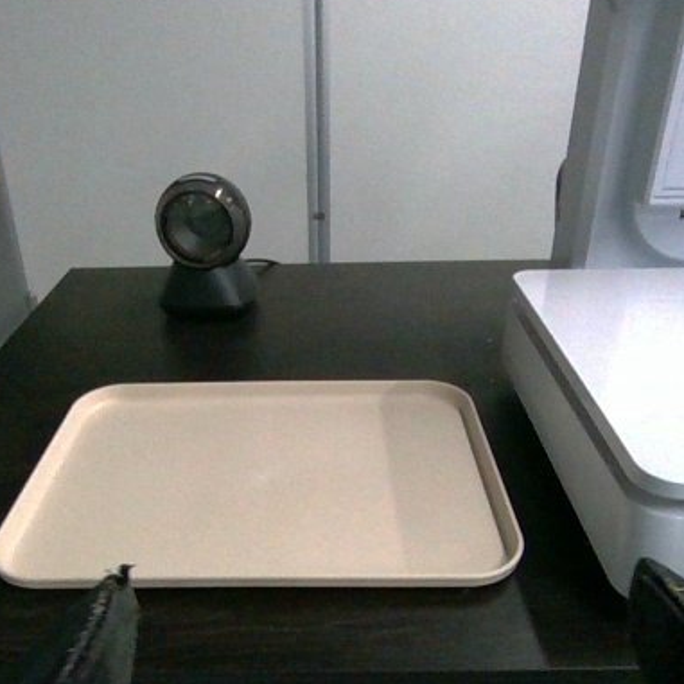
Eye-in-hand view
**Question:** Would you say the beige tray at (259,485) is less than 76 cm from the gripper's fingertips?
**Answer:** Yep.

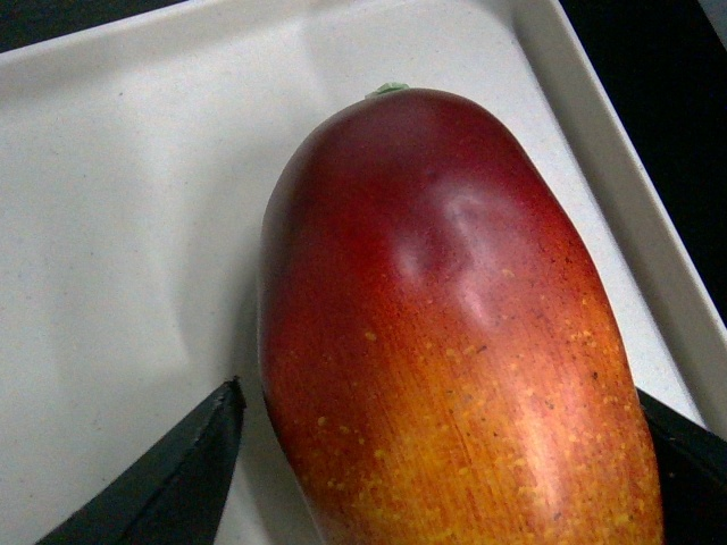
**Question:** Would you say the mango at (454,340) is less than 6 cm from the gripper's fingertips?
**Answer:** Yep.

